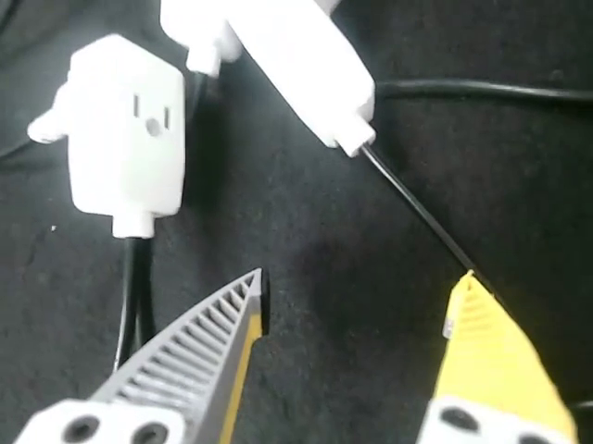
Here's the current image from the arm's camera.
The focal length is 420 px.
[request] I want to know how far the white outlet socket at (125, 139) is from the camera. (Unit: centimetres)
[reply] The white outlet socket at (125, 139) appears at a camera distance of 11.8 cm.
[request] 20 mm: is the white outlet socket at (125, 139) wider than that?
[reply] Yes
